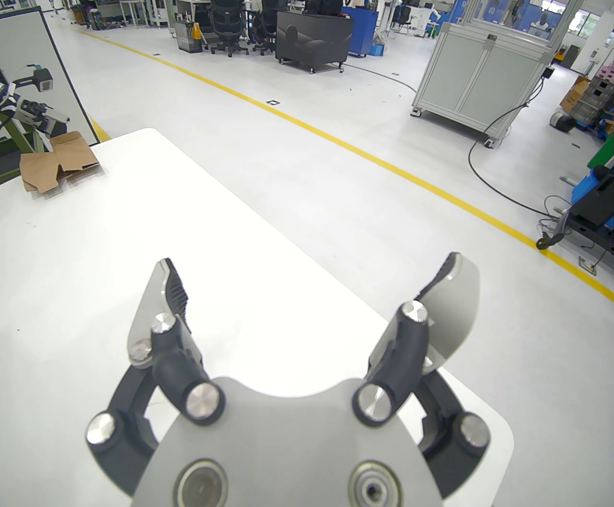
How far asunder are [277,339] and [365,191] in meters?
1.404

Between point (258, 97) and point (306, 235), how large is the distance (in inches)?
75.41

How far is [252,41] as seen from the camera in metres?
3.692

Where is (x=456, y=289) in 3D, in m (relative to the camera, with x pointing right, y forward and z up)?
(0.057, 0.078, -0.017)

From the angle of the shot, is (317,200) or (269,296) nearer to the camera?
(269,296)

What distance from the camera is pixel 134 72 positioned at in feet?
8.675

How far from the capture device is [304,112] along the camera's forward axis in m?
2.258

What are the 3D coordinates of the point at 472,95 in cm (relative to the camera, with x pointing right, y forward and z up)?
(169.4, 204.1, 139.9)

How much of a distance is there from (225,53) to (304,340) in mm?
4490

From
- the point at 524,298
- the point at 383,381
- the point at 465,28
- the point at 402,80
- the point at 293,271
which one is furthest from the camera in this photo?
the point at 402,80

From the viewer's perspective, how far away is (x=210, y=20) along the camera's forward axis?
3215mm

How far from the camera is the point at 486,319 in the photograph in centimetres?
101.2

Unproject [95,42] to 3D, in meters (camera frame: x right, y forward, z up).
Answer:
(-3.011, 3.113, 3.003)

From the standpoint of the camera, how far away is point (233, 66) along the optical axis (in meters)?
3.015

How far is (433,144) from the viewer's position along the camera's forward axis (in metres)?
2.114

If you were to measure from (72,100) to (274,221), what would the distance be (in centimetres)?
128.5

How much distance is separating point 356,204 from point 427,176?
0.750 metres

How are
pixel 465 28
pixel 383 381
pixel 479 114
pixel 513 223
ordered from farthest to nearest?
pixel 479 114 → pixel 465 28 → pixel 513 223 → pixel 383 381

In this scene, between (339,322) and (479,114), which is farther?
(479,114)

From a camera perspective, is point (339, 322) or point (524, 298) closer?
point (339, 322)

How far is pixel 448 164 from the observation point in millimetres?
1899

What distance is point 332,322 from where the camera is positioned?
1.113 feet

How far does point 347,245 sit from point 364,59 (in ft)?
14.393
